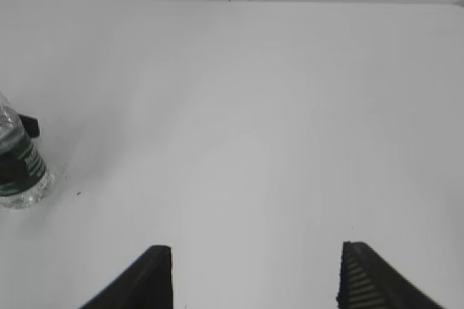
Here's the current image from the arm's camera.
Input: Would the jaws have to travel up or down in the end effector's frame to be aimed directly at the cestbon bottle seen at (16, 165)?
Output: down
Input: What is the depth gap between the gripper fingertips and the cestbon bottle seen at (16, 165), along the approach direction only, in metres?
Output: 0.265
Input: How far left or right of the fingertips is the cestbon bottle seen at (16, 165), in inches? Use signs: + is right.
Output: -8.6
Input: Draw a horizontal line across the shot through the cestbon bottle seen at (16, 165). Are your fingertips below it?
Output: yes
